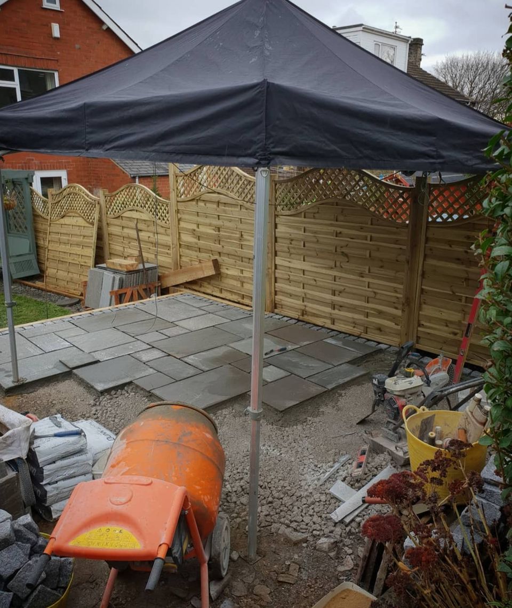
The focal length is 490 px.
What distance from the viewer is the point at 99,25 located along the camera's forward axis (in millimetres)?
14609

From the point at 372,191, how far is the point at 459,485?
4.37m

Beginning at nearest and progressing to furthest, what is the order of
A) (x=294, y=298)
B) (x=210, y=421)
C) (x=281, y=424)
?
(x=210, y=421)
(x=281, y=424)
(x=294, y=298)

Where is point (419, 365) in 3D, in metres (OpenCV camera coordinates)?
(1.44, 0.54, 4.31)

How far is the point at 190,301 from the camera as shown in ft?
25.4

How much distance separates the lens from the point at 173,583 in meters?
2.52

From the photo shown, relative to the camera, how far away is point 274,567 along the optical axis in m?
2.66

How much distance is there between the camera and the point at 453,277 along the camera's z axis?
515 cm

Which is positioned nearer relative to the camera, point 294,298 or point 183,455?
point 183,455

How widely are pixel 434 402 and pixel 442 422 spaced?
448 millimetres

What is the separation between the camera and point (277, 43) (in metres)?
3.28

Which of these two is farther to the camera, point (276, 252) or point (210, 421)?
point (276, 252)

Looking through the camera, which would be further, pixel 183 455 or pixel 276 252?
pixel 276 252

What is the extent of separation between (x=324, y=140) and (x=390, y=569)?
206 centimetres

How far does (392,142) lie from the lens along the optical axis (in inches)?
109

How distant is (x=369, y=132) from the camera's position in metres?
2.66

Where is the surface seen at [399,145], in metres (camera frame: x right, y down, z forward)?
(0.82, -0.90, 2.79)

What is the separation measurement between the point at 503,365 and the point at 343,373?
3428mm

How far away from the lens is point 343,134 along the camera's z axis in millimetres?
2549

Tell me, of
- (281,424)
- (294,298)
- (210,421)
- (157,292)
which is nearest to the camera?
(210,421)

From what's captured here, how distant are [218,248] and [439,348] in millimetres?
3676

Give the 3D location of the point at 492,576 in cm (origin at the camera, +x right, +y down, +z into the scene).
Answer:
(92, 106, 191)

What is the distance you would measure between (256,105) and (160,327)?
4.52m
